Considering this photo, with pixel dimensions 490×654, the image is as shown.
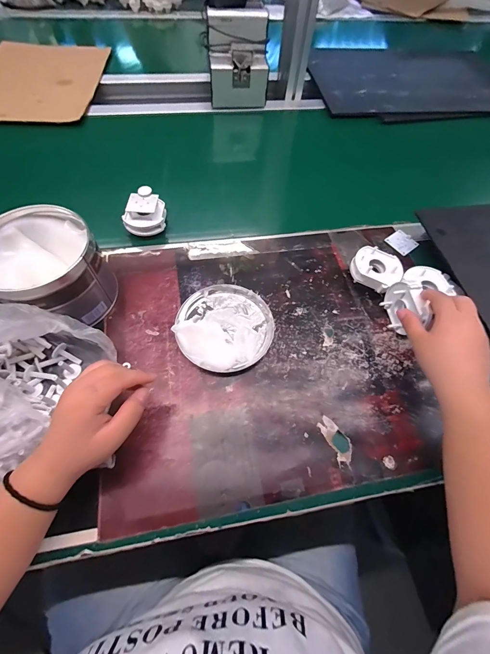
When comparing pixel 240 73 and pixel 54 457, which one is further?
pixel 240 73

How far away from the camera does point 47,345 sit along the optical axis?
0.38 metres

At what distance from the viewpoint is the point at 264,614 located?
10.10 inches

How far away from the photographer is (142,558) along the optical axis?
0.49 m

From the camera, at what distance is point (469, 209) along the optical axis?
0.51m

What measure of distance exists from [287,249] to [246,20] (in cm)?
50.5

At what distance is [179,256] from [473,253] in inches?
17.45

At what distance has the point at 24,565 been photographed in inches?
10.72

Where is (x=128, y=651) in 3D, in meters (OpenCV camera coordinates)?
(-0.093, 0.258, 0.240)

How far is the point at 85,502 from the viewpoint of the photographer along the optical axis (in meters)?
0.31

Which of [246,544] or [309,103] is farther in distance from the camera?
[309,103]

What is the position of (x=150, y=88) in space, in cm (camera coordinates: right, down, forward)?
(-23.5, -59.5, 75.2)

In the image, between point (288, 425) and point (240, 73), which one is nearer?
point (288, 425)

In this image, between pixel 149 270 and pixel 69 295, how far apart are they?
12.7 cm

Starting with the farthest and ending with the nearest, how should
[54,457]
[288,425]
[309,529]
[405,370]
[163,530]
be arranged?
[309,529] > [405,370] > [288,425] > [163,530] > [54,457]

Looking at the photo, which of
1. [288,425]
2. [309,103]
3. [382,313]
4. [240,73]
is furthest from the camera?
[309,103]

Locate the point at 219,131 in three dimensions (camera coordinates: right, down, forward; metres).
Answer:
(-0.062, -0.480, 0.740)

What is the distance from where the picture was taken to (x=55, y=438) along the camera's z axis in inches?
10.46

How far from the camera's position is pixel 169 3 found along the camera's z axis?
966 millimetres

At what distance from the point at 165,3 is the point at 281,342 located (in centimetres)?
123.8

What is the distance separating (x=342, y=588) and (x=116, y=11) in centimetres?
158.5

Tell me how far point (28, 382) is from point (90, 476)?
13.7cm

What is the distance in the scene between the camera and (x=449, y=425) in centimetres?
30.4
